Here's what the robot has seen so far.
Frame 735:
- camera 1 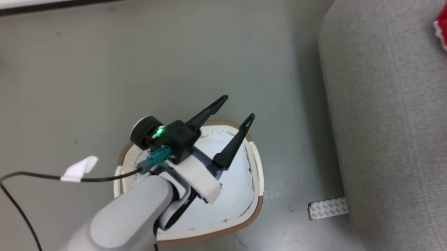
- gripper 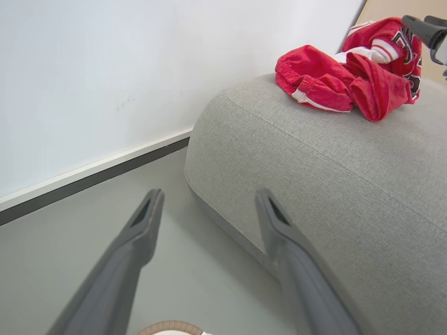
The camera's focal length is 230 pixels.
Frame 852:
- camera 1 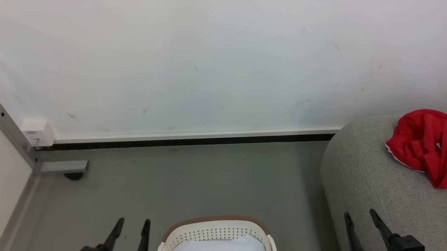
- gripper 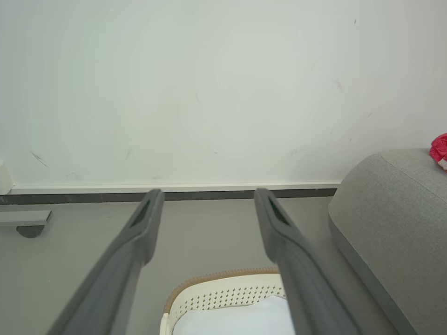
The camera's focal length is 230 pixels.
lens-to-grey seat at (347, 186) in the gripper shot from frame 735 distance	32 cm
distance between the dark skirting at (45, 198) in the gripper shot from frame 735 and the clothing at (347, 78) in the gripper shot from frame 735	66 cm
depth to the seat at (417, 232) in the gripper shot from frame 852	46 cm
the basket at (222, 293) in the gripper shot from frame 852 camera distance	46 cm
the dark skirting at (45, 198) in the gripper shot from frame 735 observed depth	49 cm
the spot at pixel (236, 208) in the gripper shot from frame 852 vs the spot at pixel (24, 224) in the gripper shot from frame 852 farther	the spot at pixel (236, 208) in the gripper shot from frame 852
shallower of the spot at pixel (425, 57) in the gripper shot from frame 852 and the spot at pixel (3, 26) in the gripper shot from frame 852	the spot at pixel (3, 26) in the gripper shot from frame 852
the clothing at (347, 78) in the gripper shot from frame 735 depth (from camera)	39 cm
